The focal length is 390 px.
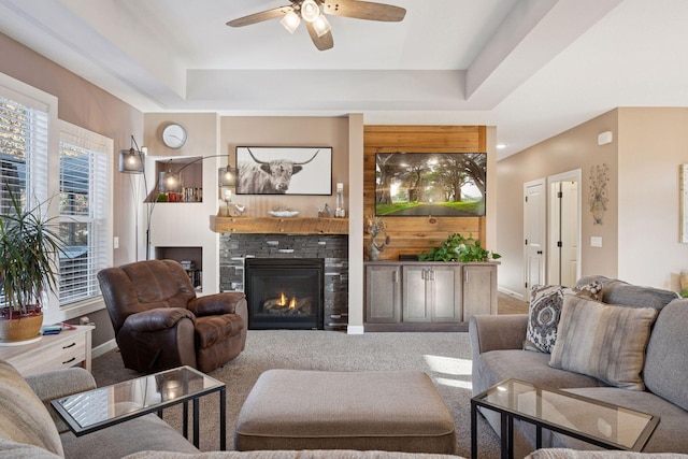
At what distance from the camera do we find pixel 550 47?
2.80 m

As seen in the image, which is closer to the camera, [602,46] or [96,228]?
[602,46]

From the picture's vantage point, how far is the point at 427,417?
165cm

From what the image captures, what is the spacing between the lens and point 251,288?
4.74 meters

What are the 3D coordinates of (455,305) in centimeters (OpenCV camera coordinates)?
(132, 91, 465)

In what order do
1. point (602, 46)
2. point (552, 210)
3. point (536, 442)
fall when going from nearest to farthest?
1. point (536, 442)
2. point (602, 46)
3. point (552, 210)

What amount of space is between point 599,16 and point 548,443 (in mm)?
2389

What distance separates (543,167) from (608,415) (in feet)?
17.8

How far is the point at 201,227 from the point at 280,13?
288 cm

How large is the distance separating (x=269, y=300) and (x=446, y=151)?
2932 millimetres

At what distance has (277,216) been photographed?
4.71 m

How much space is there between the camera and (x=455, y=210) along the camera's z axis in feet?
16.3

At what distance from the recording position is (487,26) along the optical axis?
3.05 meters

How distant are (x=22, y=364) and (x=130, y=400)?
1.22 metres

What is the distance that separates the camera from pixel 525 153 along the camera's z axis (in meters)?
6.84

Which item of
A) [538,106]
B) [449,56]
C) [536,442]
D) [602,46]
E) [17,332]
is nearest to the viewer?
[536,442]

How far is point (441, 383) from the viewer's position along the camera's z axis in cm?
310

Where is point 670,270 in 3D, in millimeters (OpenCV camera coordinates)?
(3711, 465, 4461)

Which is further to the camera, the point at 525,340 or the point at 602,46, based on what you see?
the point at 602,46

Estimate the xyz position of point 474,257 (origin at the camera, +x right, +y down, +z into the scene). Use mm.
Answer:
(1556, 333, 4672)

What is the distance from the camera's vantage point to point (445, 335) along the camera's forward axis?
446 centimetres

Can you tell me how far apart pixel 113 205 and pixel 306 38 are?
264cm

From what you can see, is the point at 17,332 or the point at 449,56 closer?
the point at 17,332
